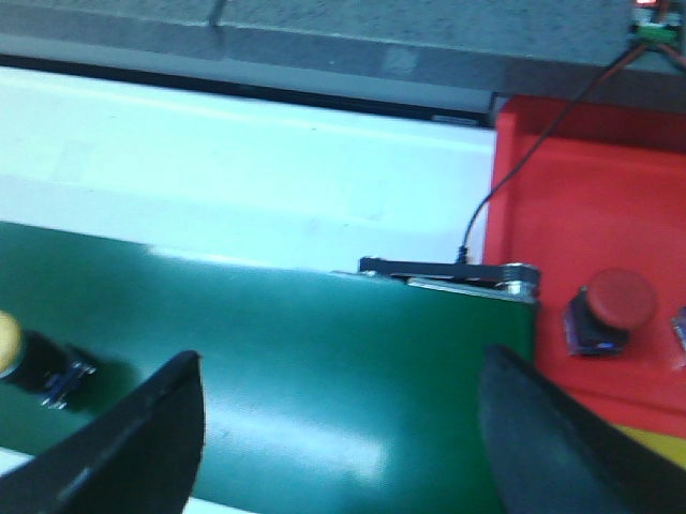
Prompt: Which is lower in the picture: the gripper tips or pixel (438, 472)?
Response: Pixel (438, 472) is lower in the picture.

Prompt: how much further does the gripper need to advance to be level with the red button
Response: Something like 18.0 cm.

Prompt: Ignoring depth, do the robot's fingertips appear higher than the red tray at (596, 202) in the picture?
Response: No.

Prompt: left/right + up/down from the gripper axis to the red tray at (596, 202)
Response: Move the gripper 19.6 cm right and 4.5 cm down.

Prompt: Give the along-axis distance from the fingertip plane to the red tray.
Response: Estimated 30.6 cm.

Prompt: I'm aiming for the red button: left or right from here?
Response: My answer: right.

